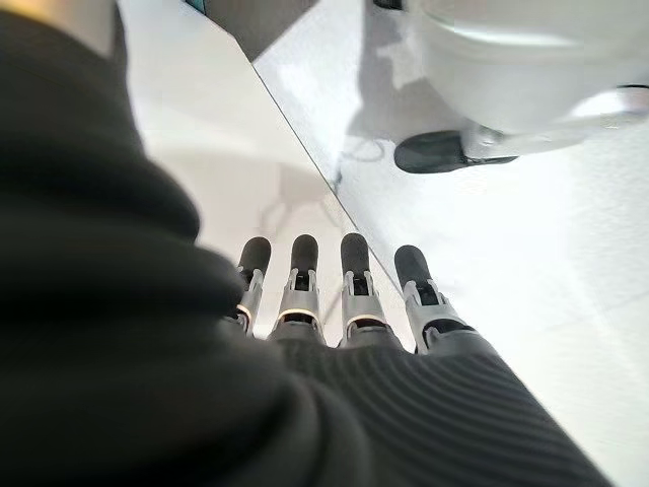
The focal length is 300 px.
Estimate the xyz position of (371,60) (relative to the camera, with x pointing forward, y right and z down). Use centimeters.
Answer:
(51.2, 12.4, -31.5)

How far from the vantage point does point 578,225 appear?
1.558 ft

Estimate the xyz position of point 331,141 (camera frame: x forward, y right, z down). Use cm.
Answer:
(56.4, 6.1, -19.5)

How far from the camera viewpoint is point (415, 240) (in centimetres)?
55.7

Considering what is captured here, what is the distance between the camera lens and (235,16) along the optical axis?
1.863 feet

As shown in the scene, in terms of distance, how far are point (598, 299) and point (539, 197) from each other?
0.199m

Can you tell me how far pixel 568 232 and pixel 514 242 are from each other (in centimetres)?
7.6

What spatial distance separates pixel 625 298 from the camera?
1.561 feet

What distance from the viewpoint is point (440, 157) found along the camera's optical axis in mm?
479

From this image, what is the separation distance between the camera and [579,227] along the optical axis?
0.475m

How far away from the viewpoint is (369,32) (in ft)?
1.653

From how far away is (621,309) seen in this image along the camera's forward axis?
0.481 m

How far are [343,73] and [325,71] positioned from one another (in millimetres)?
34

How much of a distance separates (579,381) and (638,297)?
0.580 ft

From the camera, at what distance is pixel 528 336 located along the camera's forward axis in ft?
1.767

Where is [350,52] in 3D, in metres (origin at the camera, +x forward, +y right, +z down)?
(0.520, 0.090, -0.334)

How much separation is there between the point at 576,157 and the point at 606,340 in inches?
12.36

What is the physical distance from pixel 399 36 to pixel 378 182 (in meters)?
0.235
